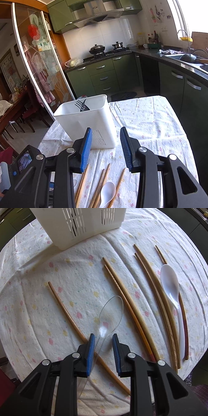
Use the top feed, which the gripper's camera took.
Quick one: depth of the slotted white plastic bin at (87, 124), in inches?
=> The camera is 9.7 in from the slotted white plastic bin at (87, 124).
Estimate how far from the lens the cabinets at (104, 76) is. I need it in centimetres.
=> I'd estimate 184.0 cm.
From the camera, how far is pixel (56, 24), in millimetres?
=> Estimated at 1401 mm.
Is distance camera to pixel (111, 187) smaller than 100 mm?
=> Nope.
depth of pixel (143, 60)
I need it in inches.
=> Estimated at 48.6 in.
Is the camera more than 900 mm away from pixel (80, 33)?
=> Yep.
